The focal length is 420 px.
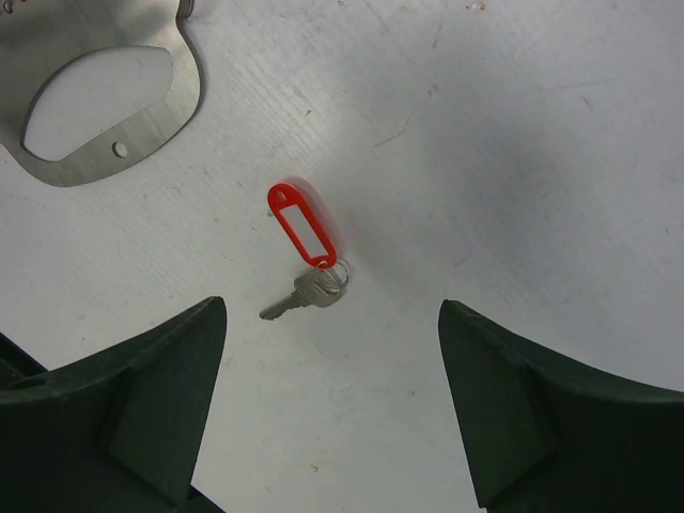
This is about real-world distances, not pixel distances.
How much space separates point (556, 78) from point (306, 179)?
0.358 ft

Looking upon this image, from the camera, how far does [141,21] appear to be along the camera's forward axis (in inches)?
6.85

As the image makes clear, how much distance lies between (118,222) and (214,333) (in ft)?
0.43

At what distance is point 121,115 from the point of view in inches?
7.79

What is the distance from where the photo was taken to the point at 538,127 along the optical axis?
0.17m

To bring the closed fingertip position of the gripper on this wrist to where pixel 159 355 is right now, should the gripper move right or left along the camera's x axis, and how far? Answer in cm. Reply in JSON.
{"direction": "left", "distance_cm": 3.7}

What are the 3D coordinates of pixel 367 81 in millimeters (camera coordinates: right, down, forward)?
(11, -71, 171)

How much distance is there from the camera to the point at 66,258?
0.24 metres

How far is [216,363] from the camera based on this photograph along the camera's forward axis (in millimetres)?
137

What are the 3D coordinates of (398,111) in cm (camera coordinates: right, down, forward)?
(2.4, -5.9, 17.4)

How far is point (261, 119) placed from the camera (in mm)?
186

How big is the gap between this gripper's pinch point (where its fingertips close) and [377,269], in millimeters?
66

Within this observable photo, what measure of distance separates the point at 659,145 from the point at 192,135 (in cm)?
19.7

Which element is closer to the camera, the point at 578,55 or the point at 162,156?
the point at 578,55

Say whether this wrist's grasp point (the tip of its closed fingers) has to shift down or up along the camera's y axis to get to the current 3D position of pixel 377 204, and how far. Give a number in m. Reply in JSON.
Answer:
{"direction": "up", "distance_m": 0.042}

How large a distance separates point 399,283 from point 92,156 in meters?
0.17

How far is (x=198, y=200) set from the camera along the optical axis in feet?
0.69

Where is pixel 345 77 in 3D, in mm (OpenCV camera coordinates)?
(2, -73, 172)

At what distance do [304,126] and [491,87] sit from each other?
7.8 cm

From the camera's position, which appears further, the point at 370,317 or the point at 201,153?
the point at 370,317

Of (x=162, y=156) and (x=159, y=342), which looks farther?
(x=162, y=156)

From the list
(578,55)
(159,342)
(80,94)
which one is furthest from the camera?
(80,94)

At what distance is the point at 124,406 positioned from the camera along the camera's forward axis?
0.254 feet

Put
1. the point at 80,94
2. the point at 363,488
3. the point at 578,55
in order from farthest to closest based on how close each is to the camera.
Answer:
the point at 363,488 > the point at 80,94 > the point at 578,55

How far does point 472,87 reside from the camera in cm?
16.5

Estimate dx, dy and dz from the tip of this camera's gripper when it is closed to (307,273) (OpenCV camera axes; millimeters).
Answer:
(-14, -9, 70)

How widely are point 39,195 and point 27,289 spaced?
73 millimetres
